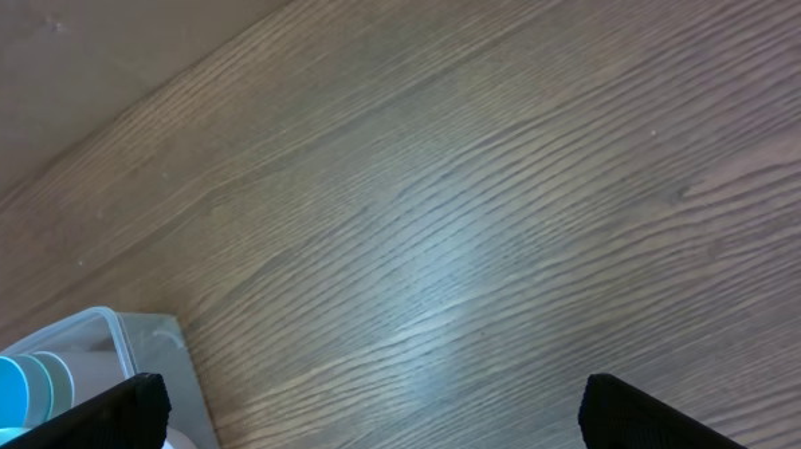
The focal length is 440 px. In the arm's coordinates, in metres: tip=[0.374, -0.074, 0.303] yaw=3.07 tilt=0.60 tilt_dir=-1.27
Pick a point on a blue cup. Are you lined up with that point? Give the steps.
Blue cup: at (6, 389)
Spot straight below the gripper: (451, 319)
Error right in the image ≈ -0.362 m
Error up in the image ≈ -0.059 m
Image right, in the arm's axes = (cos(yaw), sin(yaw)) = (cos(3.07), sin(3.07)) = (-0.997, 0.072)
Image up, in the arm's axes = (-sin(yaw), cos(yaw)) = (-0.072, -0.997)
Move = error right × image right + error up × image up = -0.362 × (-0.997, 0.072) + (-0.059) × (-0.072, -0.997) = (0.365, 0.033) m
New position = tip + move = (0.374, -0.074) + (0.365, 0.033) = (0.739, -0.041) m
Distance to move = √(0.365² + 0.033²) = 0.366 m
Lined up (within 0.02 m)? 0.366 ≥ 0.02, so no
